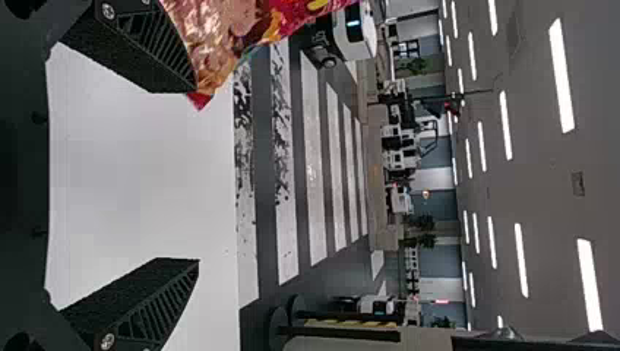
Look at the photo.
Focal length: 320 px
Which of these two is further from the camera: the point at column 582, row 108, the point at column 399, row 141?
point at column 399, row 141
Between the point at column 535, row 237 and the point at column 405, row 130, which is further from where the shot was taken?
point at column 405, row 130
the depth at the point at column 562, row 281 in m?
3.90
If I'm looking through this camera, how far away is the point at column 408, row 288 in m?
12.83
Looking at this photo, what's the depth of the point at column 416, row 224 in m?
13.11
